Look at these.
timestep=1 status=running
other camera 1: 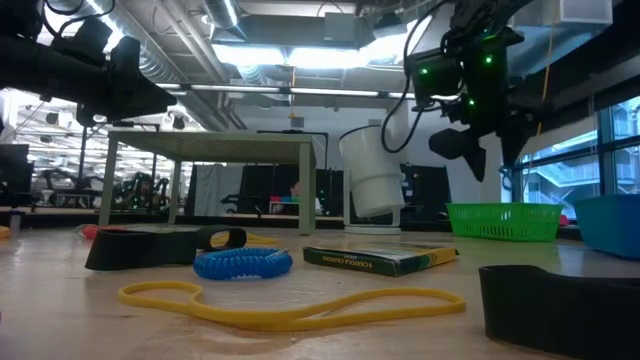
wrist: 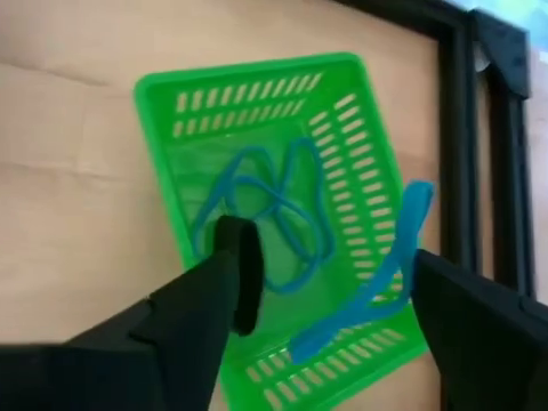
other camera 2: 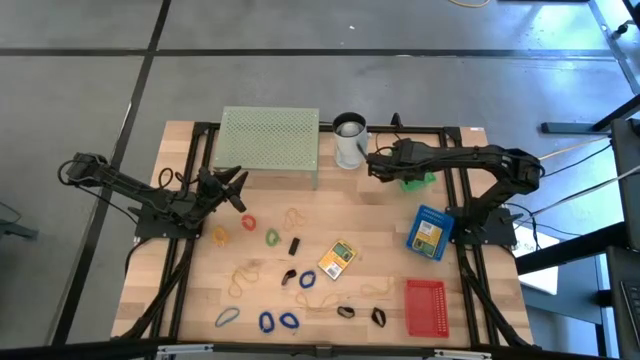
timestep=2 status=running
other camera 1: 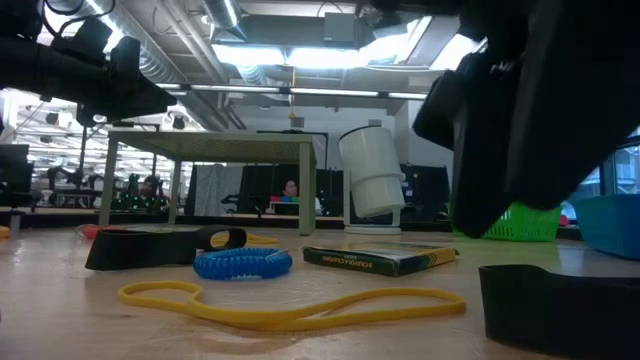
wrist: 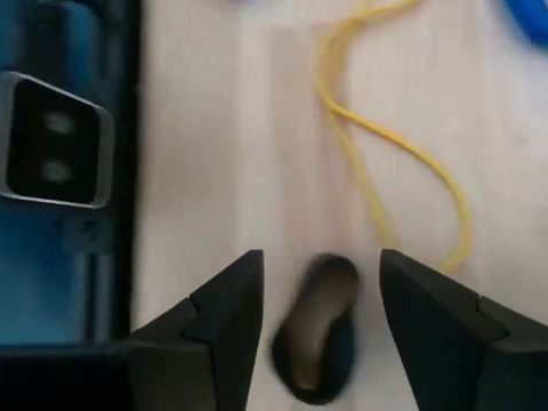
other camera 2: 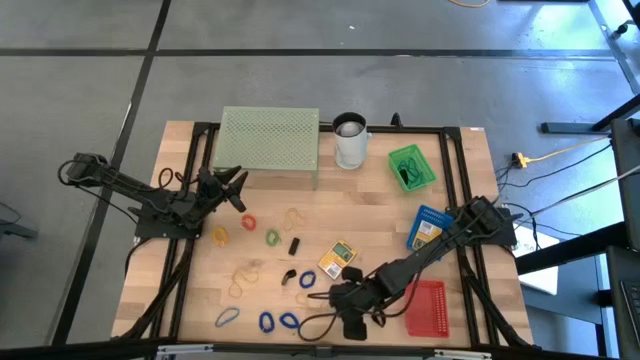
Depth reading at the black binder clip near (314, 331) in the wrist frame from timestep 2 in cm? 12.8
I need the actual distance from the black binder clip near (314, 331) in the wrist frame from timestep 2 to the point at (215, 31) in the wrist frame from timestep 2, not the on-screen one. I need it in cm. 13.2
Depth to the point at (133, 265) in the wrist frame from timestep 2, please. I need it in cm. 16.8
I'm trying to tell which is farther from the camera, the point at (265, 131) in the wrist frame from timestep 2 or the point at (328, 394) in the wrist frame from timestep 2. point at (265, 131) in the wrist frame from timestep 2
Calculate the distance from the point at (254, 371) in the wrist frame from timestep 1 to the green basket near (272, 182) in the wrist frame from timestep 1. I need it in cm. 10.3
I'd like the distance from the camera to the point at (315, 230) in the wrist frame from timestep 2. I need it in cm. 14.4
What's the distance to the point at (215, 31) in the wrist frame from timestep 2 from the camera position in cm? 16.5
